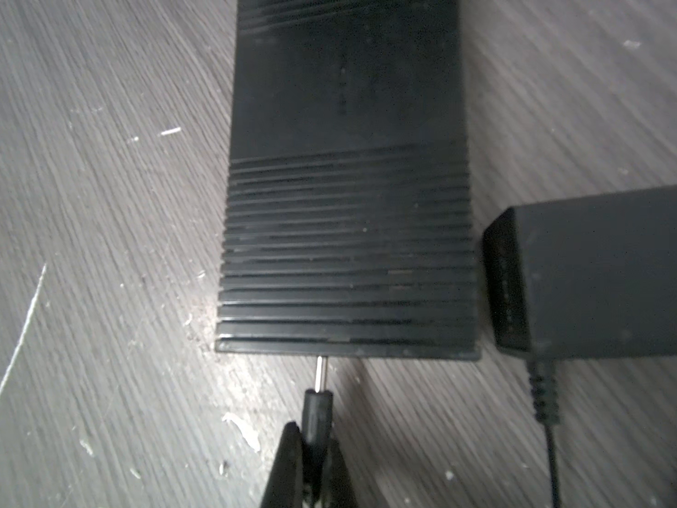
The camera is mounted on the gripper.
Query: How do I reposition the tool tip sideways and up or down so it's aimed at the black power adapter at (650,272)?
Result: 7.1 centimetres to the right, 5.9 centimetres up.
